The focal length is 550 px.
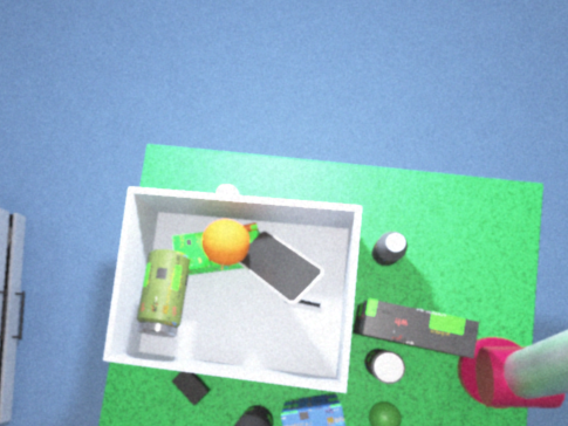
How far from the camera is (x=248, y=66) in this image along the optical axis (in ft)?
6.607

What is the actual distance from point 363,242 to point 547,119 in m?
1.163

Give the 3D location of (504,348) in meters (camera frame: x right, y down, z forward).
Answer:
(0.348, 0.216, 0.898)

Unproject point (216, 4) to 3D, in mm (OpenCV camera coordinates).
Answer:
(-255, -777, 2072)

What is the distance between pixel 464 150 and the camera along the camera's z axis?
1912 millimetres

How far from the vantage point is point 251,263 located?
0.947 m

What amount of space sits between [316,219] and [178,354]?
373 millimetres

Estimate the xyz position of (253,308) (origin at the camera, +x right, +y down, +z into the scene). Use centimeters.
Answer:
(-5.9, 18.5, 105.6)

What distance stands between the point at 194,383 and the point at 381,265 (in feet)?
1.367

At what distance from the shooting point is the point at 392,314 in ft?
2.766

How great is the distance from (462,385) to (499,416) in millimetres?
82

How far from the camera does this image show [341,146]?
1.934 meters

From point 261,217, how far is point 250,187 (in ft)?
0.291

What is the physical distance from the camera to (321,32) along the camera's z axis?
79.82 inches

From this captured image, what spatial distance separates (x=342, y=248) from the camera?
3.520ft

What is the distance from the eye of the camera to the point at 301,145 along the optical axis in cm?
194.2

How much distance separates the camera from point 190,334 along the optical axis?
1050 millimetres
